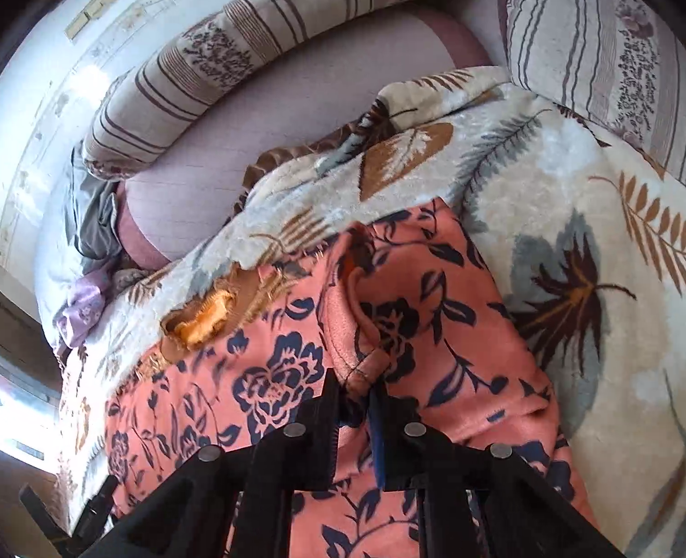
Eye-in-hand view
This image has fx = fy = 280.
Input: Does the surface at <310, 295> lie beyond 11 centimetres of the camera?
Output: yes
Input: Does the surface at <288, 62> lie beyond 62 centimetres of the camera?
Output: no
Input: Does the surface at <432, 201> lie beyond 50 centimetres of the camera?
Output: no
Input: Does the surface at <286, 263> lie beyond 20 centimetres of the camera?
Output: yes
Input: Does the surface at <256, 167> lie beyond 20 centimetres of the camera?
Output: yes
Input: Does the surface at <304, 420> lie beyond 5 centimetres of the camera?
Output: yes
